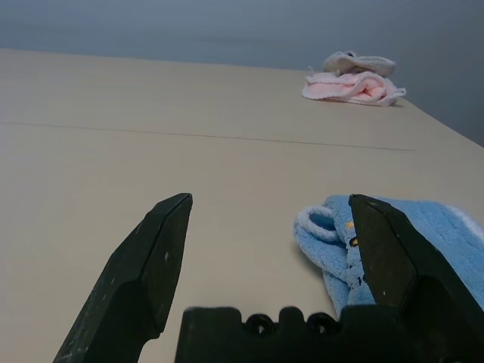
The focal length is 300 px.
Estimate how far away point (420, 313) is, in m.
0.076
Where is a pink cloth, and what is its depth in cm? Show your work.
Position in the image: (365, 88)
Endpoints: (306, 82), (406, 92)
Apparent span = sqrt((406 - 306)^2 + (92 - 82)^2) = 100 px
Real span: about 21.1 cm
Distance = focal length * real span / apparent span = 300 * 21.1 / 100 = 63.3 cm
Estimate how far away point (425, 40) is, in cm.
87.8
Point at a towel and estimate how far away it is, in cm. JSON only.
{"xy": [340, 63], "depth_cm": 66.9}
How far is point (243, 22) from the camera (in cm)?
82.5
